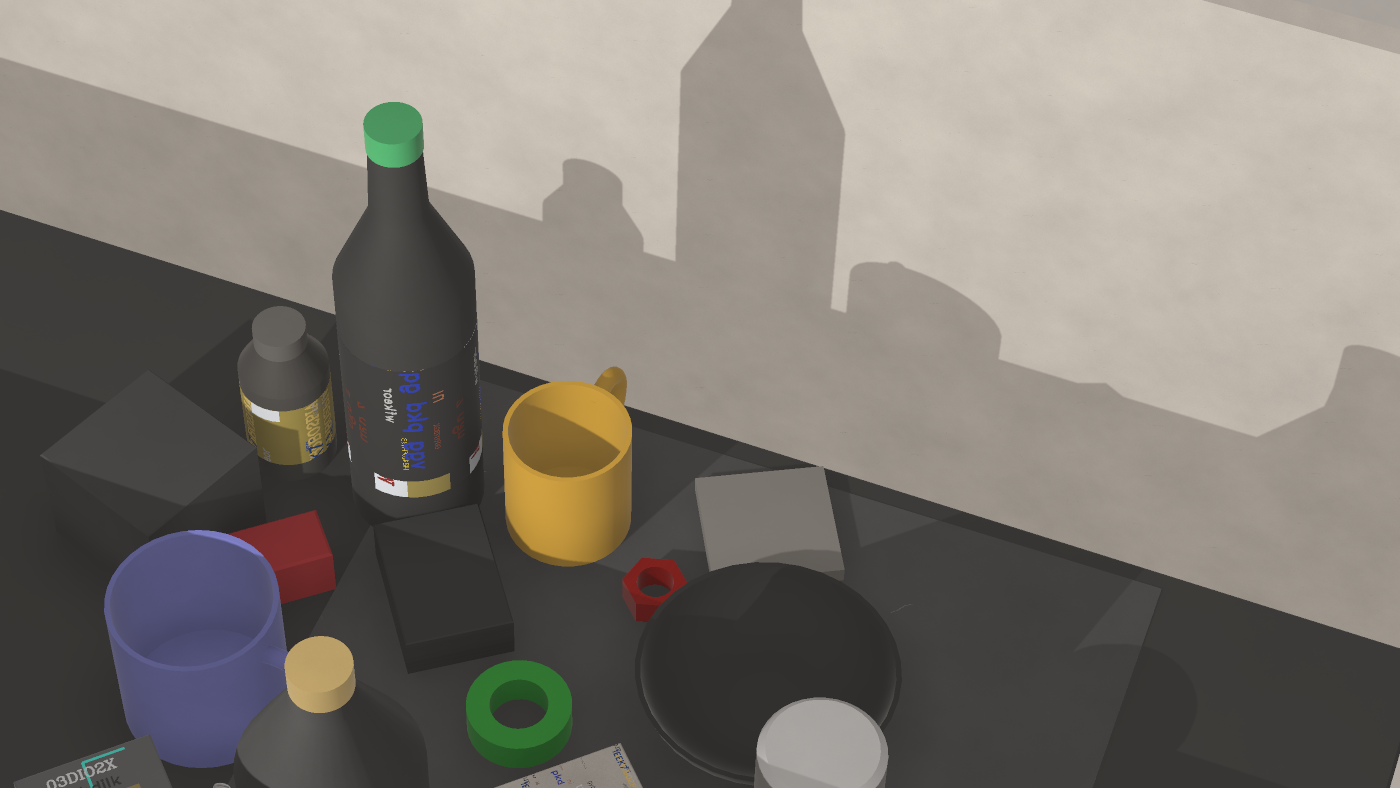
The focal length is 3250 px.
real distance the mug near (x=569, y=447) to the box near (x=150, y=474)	0.8 ft
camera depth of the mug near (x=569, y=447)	6.1 ft
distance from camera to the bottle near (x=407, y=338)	5.6 ft
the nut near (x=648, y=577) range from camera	6.0 ft
